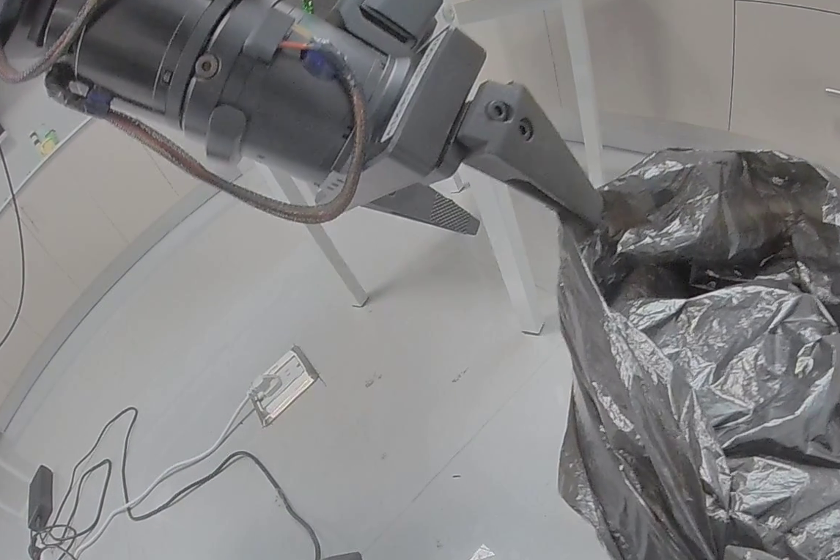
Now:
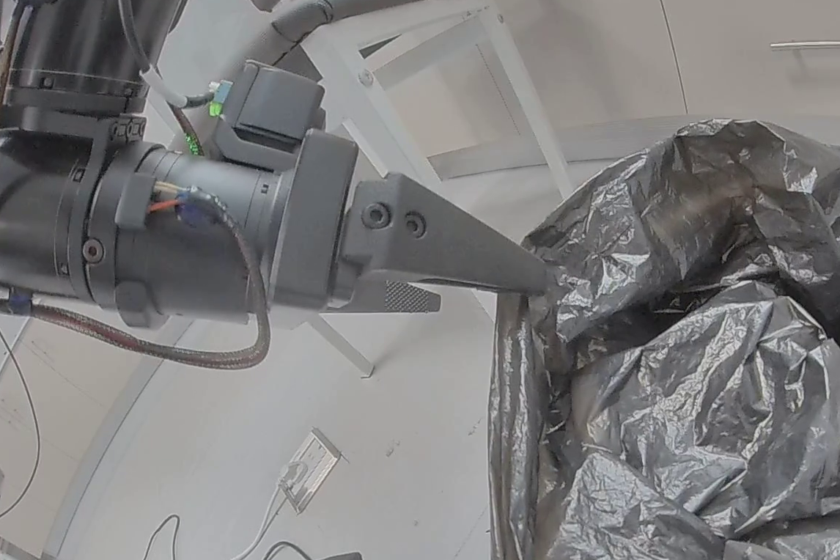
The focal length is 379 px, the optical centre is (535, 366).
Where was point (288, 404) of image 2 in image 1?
[272, 317]
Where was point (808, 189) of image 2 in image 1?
out of view
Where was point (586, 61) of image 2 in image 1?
[646, 54]
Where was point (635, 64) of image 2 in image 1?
[693, 71]
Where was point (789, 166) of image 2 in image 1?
[829, 201]
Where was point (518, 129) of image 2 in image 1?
[562, 101]
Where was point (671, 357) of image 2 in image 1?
moved
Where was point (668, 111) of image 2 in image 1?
[711, 123]
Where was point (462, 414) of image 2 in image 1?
[450, 361]
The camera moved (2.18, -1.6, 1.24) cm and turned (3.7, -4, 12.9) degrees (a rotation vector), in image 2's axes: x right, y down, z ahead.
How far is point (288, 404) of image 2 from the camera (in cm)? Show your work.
In image 1: (272, 317)
Lens distortion: too large to triangulate
Depth by eye ~ 70.6 cm
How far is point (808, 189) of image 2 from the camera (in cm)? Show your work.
In image 1: out of view, so can't triangulate
Depth by eye ~ 11.7 cm
